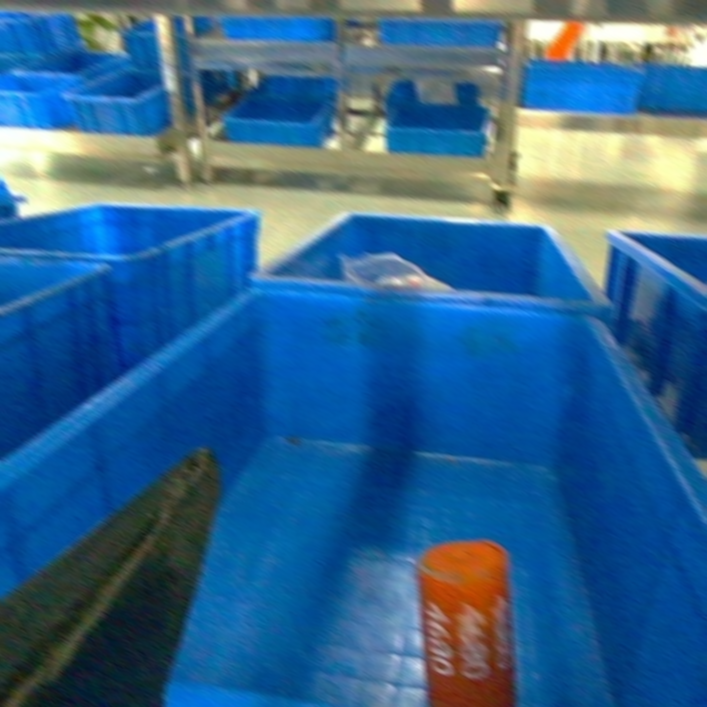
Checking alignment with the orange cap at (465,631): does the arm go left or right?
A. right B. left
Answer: A
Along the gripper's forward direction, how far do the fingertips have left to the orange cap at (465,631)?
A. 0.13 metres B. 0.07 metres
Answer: B
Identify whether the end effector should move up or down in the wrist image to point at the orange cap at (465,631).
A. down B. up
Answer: A
